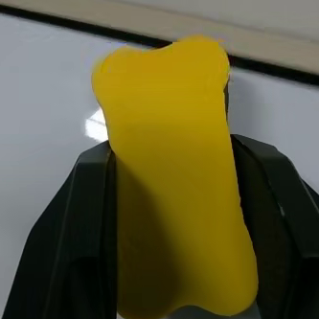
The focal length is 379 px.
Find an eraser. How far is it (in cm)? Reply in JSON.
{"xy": [175, 176], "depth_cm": 8.6}
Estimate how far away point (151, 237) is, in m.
0.09
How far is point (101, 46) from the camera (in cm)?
13.1
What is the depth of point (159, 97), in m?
0.10
